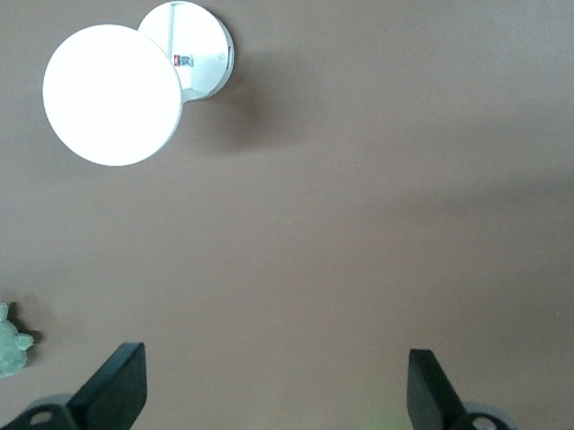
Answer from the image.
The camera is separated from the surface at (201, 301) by 673 mm.
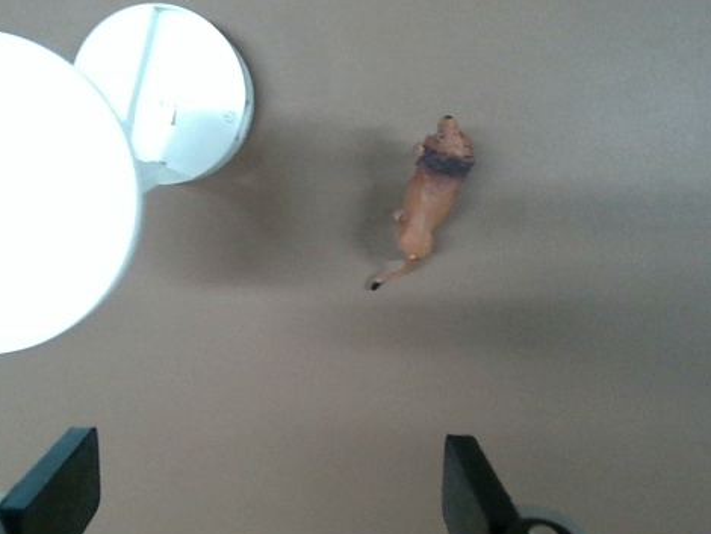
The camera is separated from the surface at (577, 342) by 451 mm.
